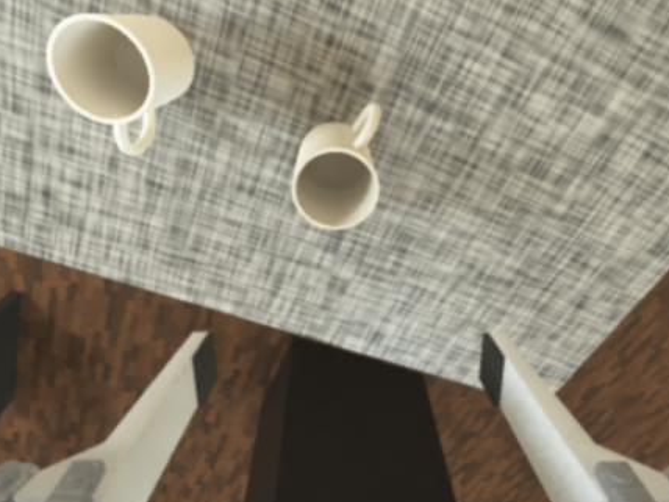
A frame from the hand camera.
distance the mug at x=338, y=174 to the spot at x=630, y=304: 426 millimeters
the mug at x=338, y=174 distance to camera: 437 millimeters
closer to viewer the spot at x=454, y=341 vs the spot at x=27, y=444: the spot at x=454, y=341
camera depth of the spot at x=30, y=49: 378 millimeters
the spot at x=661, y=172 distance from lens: 443 millimeters
